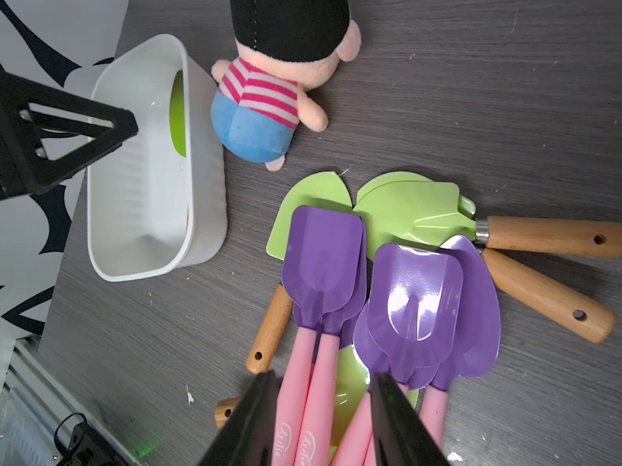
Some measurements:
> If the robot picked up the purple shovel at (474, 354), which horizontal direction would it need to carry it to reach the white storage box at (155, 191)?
left
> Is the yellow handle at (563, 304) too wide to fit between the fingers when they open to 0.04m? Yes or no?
No.
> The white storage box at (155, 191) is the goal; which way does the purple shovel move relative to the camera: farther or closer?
farther
